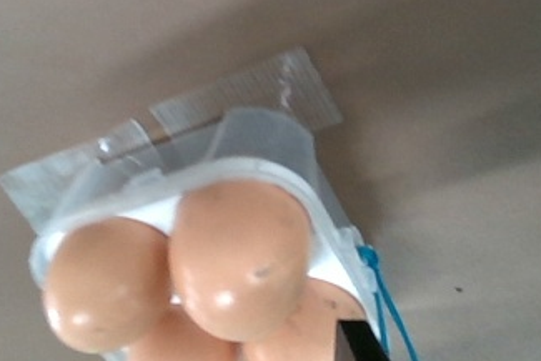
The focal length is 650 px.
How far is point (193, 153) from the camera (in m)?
0.207
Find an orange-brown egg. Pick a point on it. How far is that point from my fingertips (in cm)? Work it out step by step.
Where the fingertips would meet: at (151, 333), depth ≈ 16.4 cm
Orange-brown egg: at (107, 295), depth ≈ 17.6 cm
Forward = object depth − fingertip depth = 17.6 − 16.4 = 1.2 cm
Right of the fingertips ≈ -1.3 cm
Down from the fingertips ≈ -0.6 cm
Total distance = √(forward² + right² + down²) = √(1.2² + (-1.3)² + (-0.6)²) = 1.9 cm
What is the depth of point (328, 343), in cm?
18.6
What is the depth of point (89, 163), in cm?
23.1
